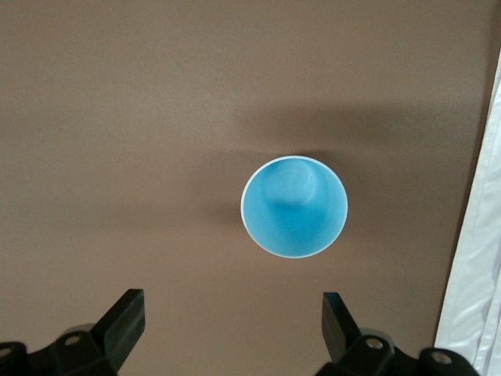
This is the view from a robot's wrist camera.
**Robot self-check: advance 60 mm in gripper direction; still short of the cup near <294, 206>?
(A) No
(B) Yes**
(B) Yes

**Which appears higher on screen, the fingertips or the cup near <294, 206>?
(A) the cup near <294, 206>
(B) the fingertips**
(A) the cup near <294, 206>

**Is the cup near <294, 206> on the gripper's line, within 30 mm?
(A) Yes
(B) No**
(B) No

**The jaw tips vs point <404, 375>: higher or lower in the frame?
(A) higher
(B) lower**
(A) higher

